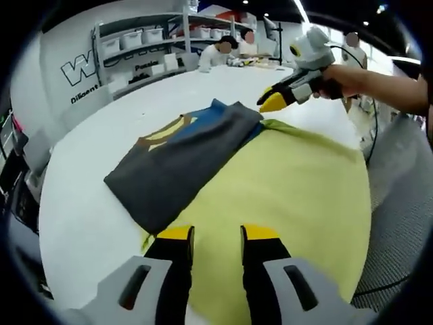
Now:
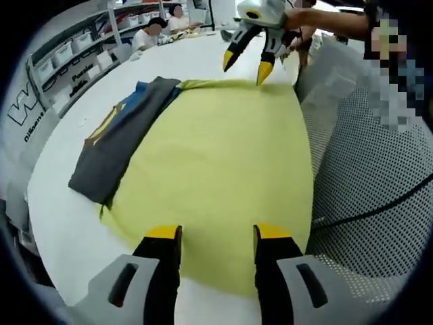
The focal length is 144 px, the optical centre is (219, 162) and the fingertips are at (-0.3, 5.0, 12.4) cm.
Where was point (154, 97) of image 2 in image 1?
[235, 125]
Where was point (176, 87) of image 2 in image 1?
[260, 122]
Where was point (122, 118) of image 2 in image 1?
[194, 134]
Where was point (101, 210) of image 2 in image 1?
[147, 240]
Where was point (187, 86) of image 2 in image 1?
[271, 125]
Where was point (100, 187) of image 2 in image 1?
[150, 209]
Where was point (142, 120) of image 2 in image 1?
[219, 147]
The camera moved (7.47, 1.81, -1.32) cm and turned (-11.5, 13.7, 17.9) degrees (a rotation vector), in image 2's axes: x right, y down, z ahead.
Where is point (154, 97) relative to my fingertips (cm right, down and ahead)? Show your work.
Match in image 1: (235, 125)
Lens distortion: too large to triangulate
Depth ~ 25.8 cm
Right of the camera ~ -13.7 cm
Down from the camera ~ -13.5 cm
From the fingertips = (right, down, depth) - fingertips = (-13.7, -13.5, 25.8) - (-0.3, 5.0, 12.4) = (-13.4, -18.5, 13.4) cm
Would closing now pinch that exact spot? no
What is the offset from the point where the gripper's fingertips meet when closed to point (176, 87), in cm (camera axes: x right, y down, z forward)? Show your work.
Match in image 1: (260, 122)
Lens distortion: too large to triangulate
Depth ~ 26.6 cm
Right of the camera ~ -9.3 cm
Down from the camera ~ -16.0 cm
From the fingertips = (right, down, depth) - fingertips = (-9.3, -16.0, 26.6) - (-0.3, 5.0, 12.4) = (-9.0, -21.0, 14.2) cm
Would closing now pinch that exact spot? no
